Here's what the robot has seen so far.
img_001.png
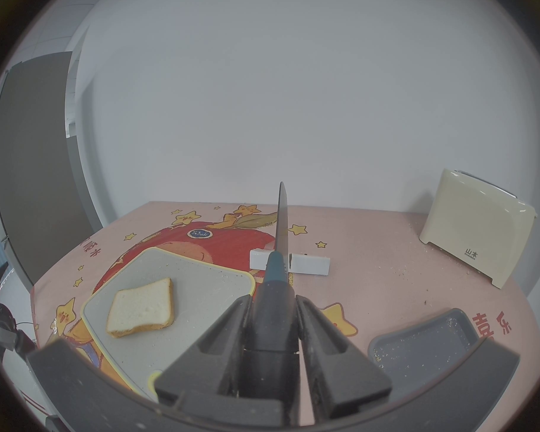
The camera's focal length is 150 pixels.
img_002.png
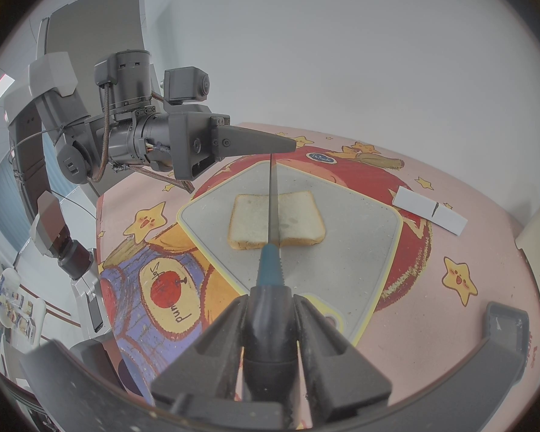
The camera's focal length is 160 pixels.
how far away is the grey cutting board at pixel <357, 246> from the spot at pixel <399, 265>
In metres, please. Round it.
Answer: 0.05 m
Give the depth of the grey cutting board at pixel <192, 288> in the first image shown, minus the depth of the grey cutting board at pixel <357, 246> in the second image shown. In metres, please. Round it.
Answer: 0.04 m
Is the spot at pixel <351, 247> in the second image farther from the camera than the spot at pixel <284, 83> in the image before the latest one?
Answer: no
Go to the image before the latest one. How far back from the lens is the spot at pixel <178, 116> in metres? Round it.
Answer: 0.39 m
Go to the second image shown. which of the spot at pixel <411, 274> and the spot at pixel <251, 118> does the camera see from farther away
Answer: the spot at pixel <251, 118>
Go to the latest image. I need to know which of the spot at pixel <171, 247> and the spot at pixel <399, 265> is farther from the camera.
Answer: the spot at pixel <171, 247>
